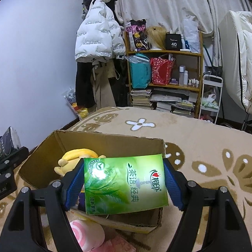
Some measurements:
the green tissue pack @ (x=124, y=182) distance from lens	9 cm
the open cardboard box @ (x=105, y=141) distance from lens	23 cm
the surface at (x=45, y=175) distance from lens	21 cm
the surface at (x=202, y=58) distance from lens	72 cm
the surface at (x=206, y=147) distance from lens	31 cm
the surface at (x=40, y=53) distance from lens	74 cm
